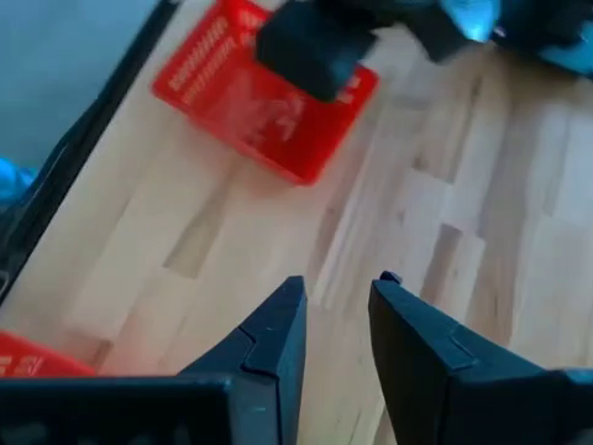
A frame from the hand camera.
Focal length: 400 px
Query: What is the depth value of pixel (530, 221)? (Unit: cm) Number only.
Result: 37.5
Query: How far into the scene is pixel (143, 41), counting from the camera? (Unit: cm) Number only.
Result: 38.6
Query: Camera distance of pixel (30, 95)? (Unit: cm) Number only.
Result: 120.6
